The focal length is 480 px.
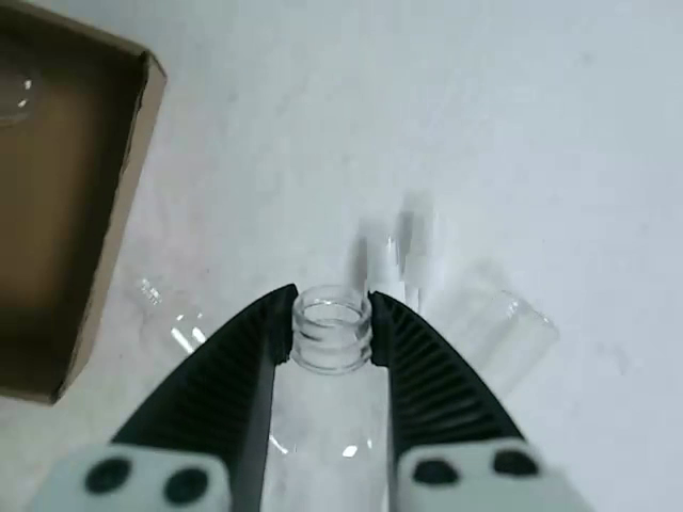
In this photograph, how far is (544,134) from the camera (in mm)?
277

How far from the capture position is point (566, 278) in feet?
0.95

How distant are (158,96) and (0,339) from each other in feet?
0.46

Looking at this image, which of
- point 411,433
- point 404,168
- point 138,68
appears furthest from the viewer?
point 404,168

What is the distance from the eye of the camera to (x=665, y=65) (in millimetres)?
288

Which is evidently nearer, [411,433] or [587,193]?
[411,433]

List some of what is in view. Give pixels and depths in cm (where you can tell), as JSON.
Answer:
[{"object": "box", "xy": [75, 203], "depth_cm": 23.4}, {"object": "open clear bottle", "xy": [331, 411]}]

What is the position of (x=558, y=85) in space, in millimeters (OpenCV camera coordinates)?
(118, -97, 276)

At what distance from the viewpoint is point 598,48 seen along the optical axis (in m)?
0.28

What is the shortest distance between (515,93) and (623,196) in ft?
0.30

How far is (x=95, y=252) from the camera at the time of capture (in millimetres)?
236

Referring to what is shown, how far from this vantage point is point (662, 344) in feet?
1.01

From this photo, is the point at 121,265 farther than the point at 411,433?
Yes

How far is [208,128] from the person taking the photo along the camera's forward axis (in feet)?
0.80

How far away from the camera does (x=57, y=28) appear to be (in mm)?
190

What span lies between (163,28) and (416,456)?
0.23 m

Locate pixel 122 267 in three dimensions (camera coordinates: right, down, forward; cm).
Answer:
(-11.5, 0.5, 24.2)

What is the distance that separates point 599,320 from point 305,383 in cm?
18.2
